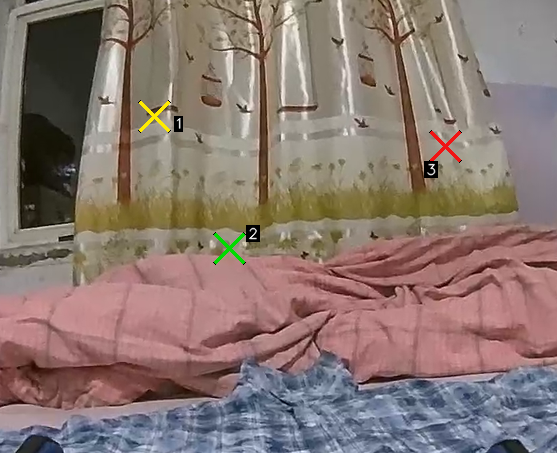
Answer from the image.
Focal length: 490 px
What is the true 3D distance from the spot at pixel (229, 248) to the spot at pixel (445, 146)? Approx. 0.75 m
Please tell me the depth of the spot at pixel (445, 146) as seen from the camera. Approx. 1.48 m
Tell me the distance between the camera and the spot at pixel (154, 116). Approx. 1.36 m
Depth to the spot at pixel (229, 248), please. Approx. 1.47 m
